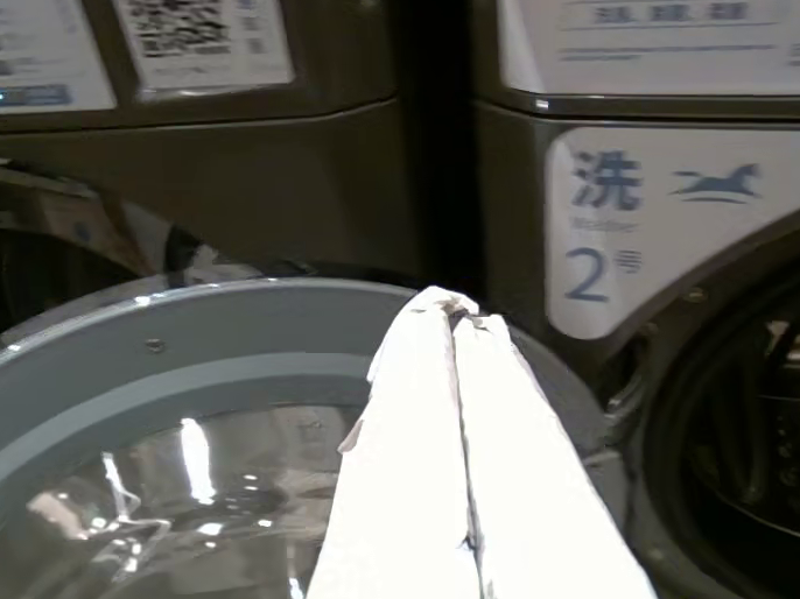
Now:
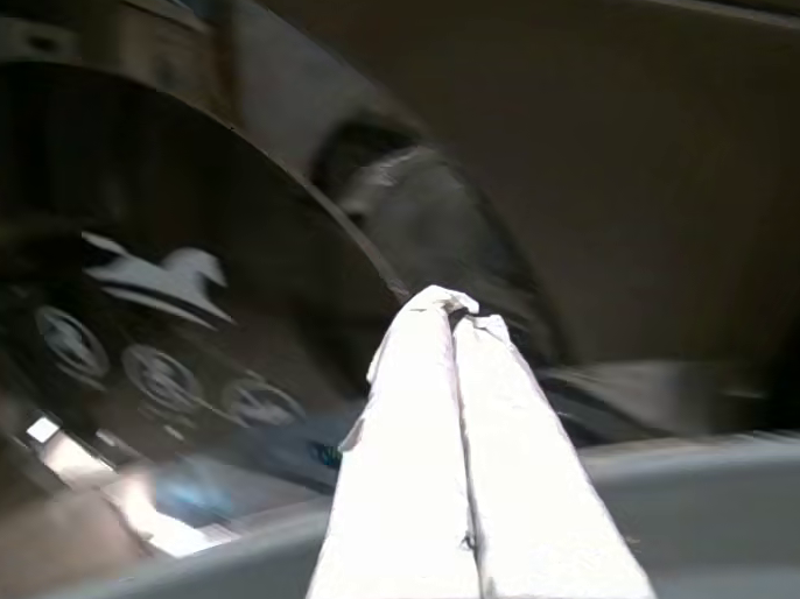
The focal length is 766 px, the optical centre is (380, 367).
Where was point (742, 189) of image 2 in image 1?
[327, 207]
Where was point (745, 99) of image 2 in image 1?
[297, 162]
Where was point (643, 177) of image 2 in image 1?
[278, 214]
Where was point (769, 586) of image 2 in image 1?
[266, 376]
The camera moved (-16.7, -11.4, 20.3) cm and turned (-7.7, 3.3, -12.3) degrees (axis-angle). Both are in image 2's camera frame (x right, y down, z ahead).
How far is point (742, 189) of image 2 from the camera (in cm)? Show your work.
In image 1: (327, 207)
Lens distortion: small
Without the rotation = (327, 207) rotated by (7.7, -3.3, 12.3) degrees = (328, 83)
Parallax in x = 328 - 742 = -414 px
Pixels from centre = 328 - 380 = -52 px
Depth = (focal length * move right - pixels from centre * move ahead) / parallax = (766 * (-16.7) - (-52) * 20.3) / (-414) = (-12792.2 - (-1055.6)) / (-414) = -11736.6 / (-414) = 28.3 cm
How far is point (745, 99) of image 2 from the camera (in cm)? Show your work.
In image 1: (297, 162)
Lens distortion: small
Without the rotation = (297, 162) rotated by (7.7, -3.3, 12.3) degrees = (307, 27)
Parallax in x = 307 - 745 = -438 px
Pixels from centre = 307 - 380 = -73 px
Depth = (focal length * move right - pixels from centre * move ahead) / parallax = (766 * (-16.7) - (-73) * 20.3) / (-438) = (-12792.2 - (-1481.9)) / (-438) = -11310.3 / (-438) = 25.8 cm
